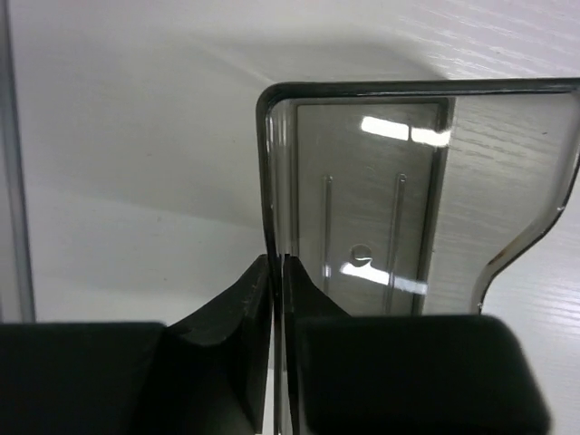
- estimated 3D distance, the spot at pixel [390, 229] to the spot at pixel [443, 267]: 0.03 metres
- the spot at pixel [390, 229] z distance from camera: 0.16 metres
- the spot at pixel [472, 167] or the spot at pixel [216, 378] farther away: the spot at pixel [472, 167]
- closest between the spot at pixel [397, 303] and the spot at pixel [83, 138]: the spot at pixel [83, 138]
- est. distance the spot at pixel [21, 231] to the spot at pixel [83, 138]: 0.06 metres
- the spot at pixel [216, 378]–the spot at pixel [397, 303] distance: 0.14 metres
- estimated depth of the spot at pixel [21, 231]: 0.16 metres
